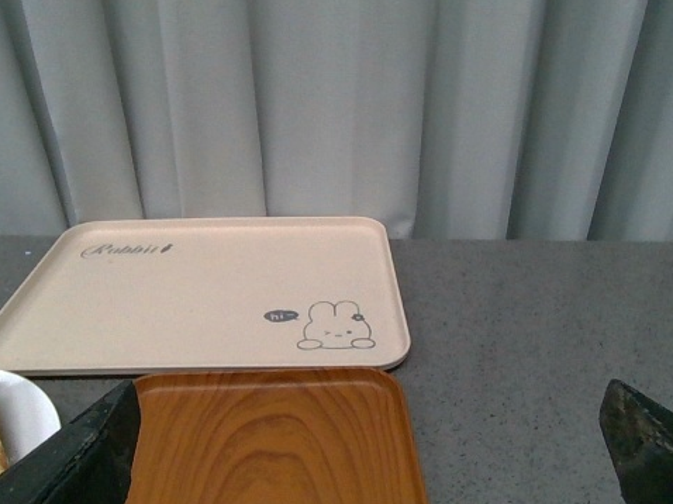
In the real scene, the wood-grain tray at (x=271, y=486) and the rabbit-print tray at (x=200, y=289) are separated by 24.7 centimetres, point to point.
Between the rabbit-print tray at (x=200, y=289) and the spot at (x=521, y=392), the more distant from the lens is the rabbit-print tray at (x=200, y=289).
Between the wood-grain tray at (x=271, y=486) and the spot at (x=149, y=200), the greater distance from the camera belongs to the spot at (x=149, y=200).
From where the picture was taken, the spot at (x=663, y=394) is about 44.3 centimetres away.
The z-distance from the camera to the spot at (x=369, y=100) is 59.3 centimetres.
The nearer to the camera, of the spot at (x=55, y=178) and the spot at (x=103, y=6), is the spot at (x=103, y=6).
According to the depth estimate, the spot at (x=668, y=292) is 57.0 centimetres from the camera.
